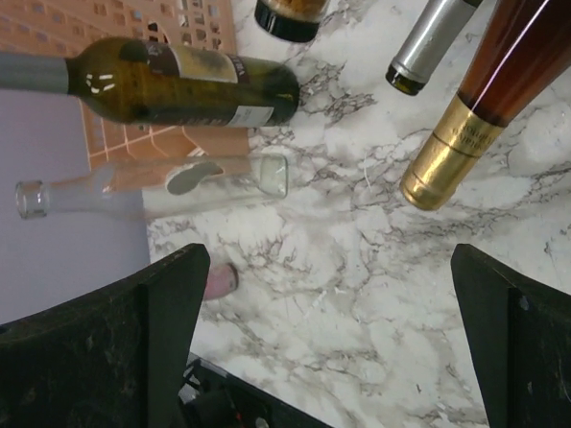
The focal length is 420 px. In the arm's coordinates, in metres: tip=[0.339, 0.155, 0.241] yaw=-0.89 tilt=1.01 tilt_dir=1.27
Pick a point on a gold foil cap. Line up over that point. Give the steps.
Gold foil cap: at (463, 135)
Spot straight below the gripper: (535, 203)
Error right in the picture ≈ 0.012 m (as if seen from straight overhead; perspective puts the point's pixel left of the landing spot)
Error up in the picture ≈ 0.045 m
Picture right, in the arm's axes = (cos(yaw), sin(yaw)) = (cos(-0.89), sin(-0.89)) = (0.629, -0.777)
Picture up, in the arm's axes = (-sin(yaw), cos(yaw)) = (0.777, 0.629)
Move = error right × picture right + error up × picture up = 0.012 × (0.629, -0.777) + 0.045 × (0.777, 0.629) = (0.043, 0.019) m
Target = tip + move = (0.339, 0.155) + (0.043, 0.019) = (0.382, 0.174) m
Distance to move = √(0.043² + 0.019²) = 0.047 m
Already lined up (within 0.02 m)? 0.047 ≥ 0.02, so no
